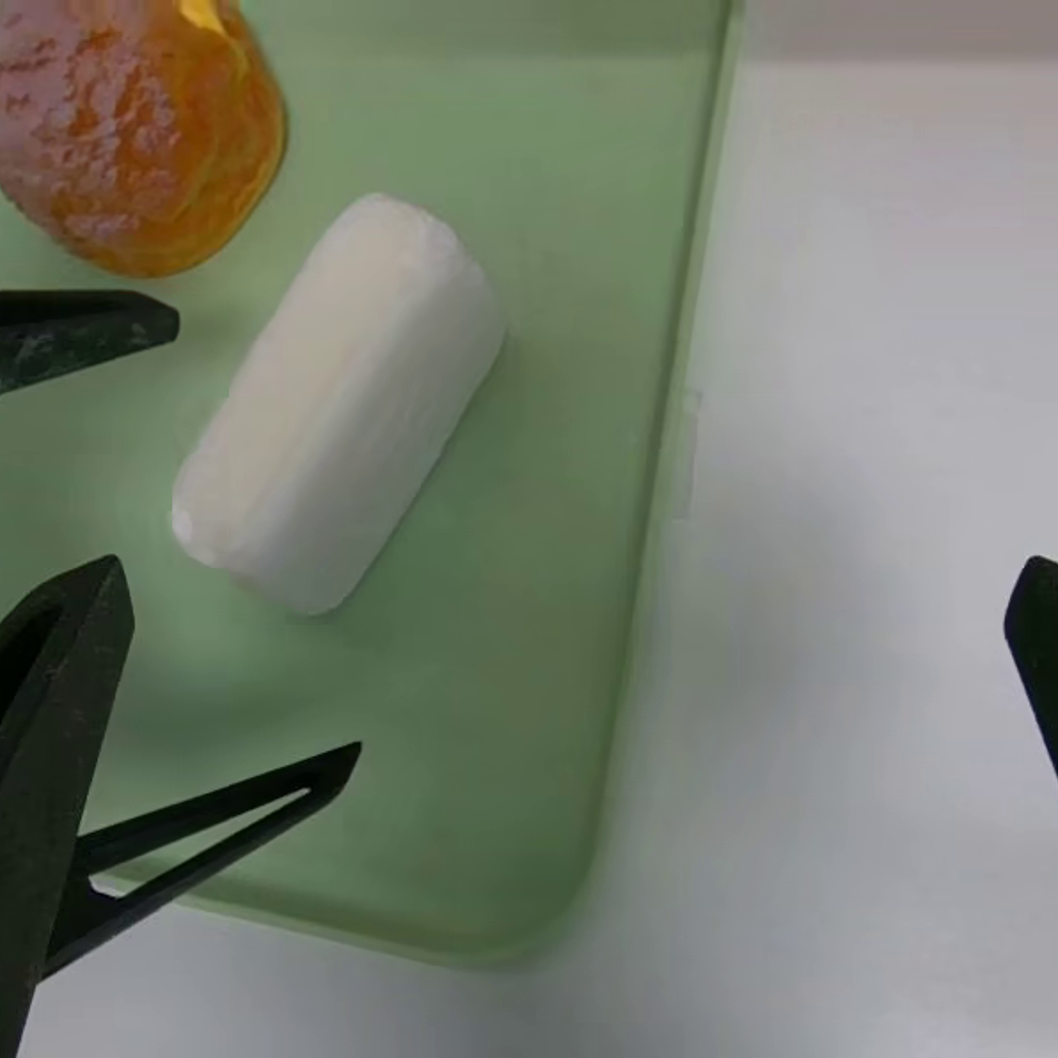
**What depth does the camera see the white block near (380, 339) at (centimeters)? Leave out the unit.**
23.1

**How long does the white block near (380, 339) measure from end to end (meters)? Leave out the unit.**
0.083

